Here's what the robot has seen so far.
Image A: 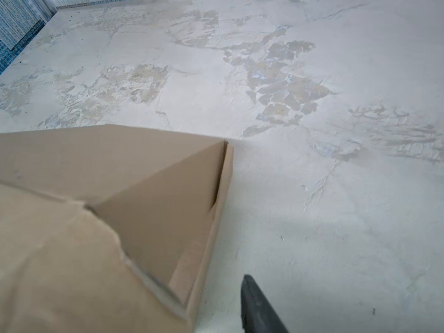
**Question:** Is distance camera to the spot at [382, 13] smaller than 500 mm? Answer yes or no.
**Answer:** Yes

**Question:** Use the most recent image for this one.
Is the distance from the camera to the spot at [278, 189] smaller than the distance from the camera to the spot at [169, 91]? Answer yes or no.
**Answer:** Yes

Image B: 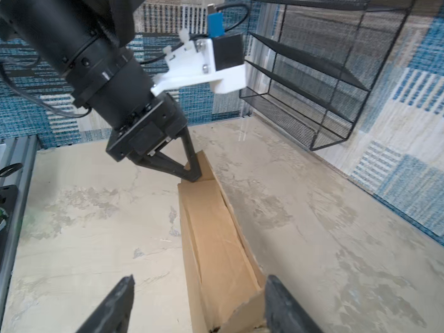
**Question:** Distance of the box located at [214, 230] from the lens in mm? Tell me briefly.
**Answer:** Estimated at 197 mm.

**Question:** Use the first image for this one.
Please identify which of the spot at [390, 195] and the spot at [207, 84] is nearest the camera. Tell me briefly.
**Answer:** The closer one is the spot at [390, 195].

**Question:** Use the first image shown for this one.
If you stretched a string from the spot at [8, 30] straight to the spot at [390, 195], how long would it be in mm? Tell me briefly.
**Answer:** Around 842 mm, point to point.

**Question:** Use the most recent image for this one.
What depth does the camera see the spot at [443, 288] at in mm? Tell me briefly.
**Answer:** Roughly 382 mm from the viewpoint.

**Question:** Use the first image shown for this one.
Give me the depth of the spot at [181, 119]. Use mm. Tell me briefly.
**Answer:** Its depth is about 285 mm.

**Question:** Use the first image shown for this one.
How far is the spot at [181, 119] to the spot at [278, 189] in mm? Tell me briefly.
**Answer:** It comes to 152 mm.

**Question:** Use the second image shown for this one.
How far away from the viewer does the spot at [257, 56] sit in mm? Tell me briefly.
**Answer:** Around 792 mm.

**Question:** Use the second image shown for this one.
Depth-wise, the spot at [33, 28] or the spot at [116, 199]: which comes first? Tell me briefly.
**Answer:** Going with the spot at [33, 28].

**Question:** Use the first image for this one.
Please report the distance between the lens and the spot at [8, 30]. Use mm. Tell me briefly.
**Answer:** About 496 mm from the camera.

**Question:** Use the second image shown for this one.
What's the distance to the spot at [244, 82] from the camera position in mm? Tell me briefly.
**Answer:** Its depth is about 207 mm.

